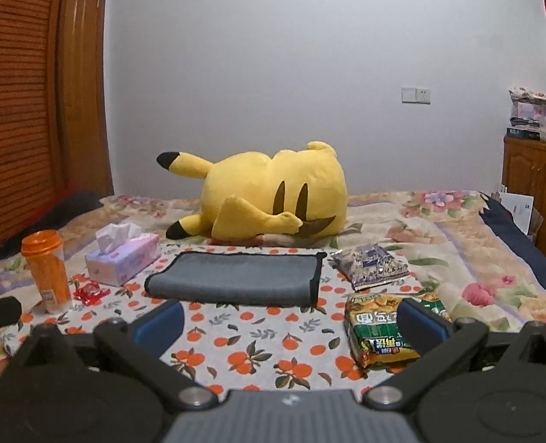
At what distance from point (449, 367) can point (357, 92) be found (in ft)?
6.08

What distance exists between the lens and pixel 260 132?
1.86 meters

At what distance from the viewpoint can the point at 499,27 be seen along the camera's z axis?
1.36m

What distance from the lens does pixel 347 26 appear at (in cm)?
158.0

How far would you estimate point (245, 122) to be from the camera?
1.85 meters

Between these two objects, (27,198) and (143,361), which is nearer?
(143,361)

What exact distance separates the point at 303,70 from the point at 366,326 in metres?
1.66

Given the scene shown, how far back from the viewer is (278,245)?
818 mm

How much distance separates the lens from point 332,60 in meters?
1.66

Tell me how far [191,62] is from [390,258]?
1.76 metres

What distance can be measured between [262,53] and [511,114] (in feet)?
5.15

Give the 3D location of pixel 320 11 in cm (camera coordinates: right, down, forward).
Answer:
(25.7, -122.7, 157.4)

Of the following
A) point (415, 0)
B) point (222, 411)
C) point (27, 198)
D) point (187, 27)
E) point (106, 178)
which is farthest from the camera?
point (106, 178)

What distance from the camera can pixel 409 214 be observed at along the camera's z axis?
0.96 metres

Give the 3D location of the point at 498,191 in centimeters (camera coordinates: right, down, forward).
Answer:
(141.5, -19.9, 167.2)

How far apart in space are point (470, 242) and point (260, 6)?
1719 mm

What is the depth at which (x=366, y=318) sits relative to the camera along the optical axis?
1.285 ft

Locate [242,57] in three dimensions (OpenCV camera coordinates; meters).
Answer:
(-0.191, -0.974, 1.735)

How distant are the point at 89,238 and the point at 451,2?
2180mm

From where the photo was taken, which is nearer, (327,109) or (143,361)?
(143,361)

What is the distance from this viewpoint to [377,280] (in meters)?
0.55

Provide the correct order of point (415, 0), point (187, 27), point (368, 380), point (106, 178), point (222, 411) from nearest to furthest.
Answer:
point (222, 411) → point (368, 380) → point (415, 0) → point (187, 27) → point (106, 178)

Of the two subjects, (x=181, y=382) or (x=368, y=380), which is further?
(x=368, y=380)
